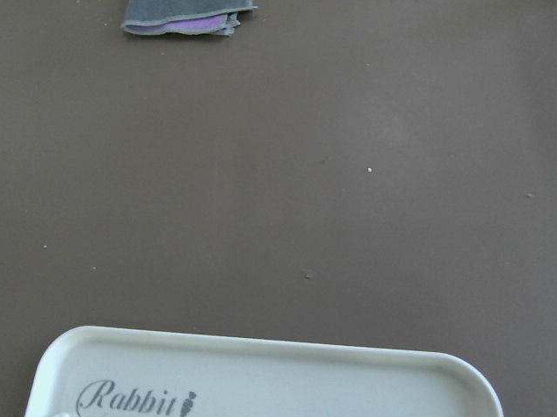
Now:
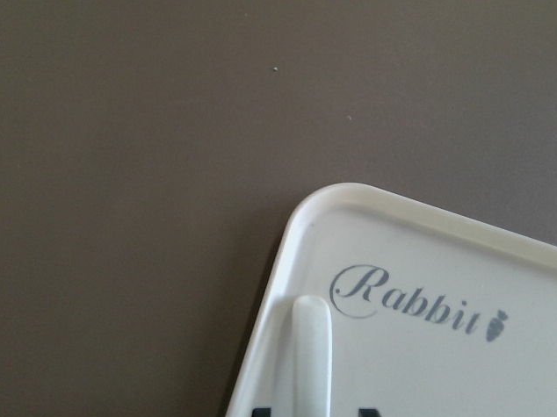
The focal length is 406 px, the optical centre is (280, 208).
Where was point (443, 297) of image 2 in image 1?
[151, 391]
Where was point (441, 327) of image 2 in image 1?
[149, 414]
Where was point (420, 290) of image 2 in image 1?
[135, 390]
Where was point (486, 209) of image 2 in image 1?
[189, 313]
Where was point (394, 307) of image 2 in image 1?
[118, 407]
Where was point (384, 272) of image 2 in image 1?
[111, 383]
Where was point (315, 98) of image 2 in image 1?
[74, 261]
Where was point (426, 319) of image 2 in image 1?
[139, 410]
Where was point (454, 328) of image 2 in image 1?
[158, 413]
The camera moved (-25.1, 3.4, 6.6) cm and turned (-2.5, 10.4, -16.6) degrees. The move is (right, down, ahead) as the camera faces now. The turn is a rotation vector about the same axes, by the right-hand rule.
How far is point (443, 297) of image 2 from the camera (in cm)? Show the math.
Match in image 1: (151, 391)
Lens distortion: small
Corrected for the turn = (151, 391) rotated by (2.5, -10.4, 16.6) degrees = (18, 327)
Shift in x = 18 − 443 = -425 px
Pixels from centre = 18 − 280 = -262 px
Depth = (focal length × move right − pixels from centre × move ahead) ÷ shift = (406 × (-25.1) − (-262) × 6.6) ÷ (-425) = (-10190.6 − (-1729.2)) ÷ (-425) = -8461.4 ÷ (-425) = 19.9 cm
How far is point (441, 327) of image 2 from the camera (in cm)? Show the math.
Match in image 1: (149, 414)
Lens distortion: small
Corrected for the turn = (149, 414) rotated by (2.5, -10.4, 16.6) degrees = (9, 350)
Shift in x = 9 − 441 = -432 px
Pixels from centre = 9 − 280 = -271 px
Depth = (focal length × move right − pixels from centre × move ahead) ÷ shift = (406 × (-25.1) − (-271) × 6.6) ÷ (-432) = (-10190.6 − (-1788.6)) ÷ (-432) = -8402 ÷ (-432) = 19.4 cm
